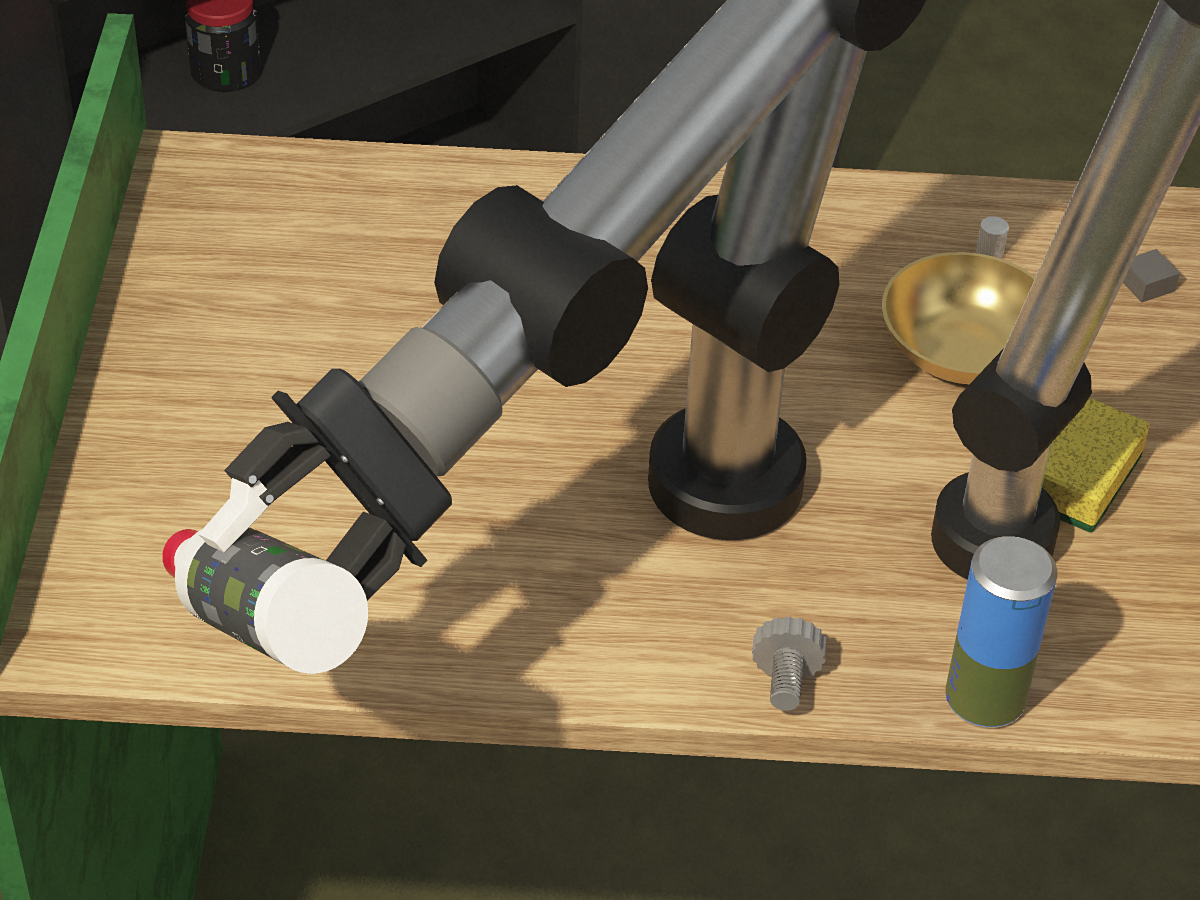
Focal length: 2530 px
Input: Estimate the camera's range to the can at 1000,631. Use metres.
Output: approx. 1.57 meters
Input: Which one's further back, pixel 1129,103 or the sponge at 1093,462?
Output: the sponge at 1093,462
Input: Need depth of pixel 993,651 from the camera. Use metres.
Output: approx. 1.58 meters
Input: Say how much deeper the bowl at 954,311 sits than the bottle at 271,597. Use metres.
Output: approx. 0.61 meters
